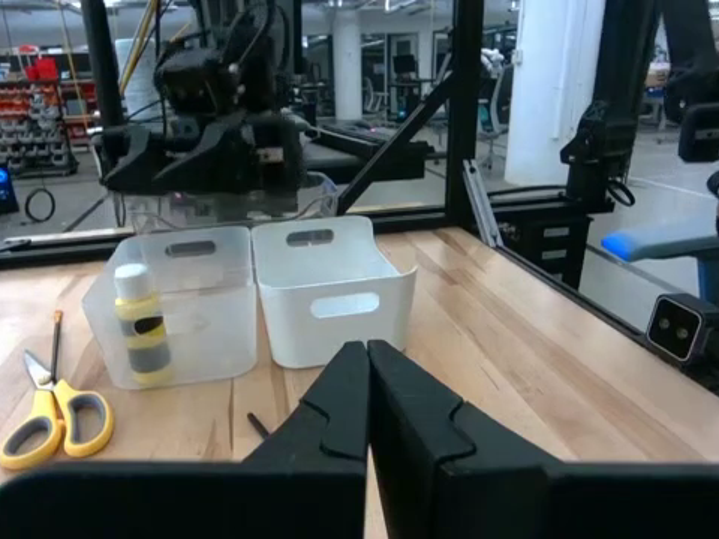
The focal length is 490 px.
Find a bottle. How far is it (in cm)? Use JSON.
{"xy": [137, 297], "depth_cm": 37.7}
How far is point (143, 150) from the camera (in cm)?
39.9
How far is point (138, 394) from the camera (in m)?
0.408
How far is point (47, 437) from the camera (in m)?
0.356
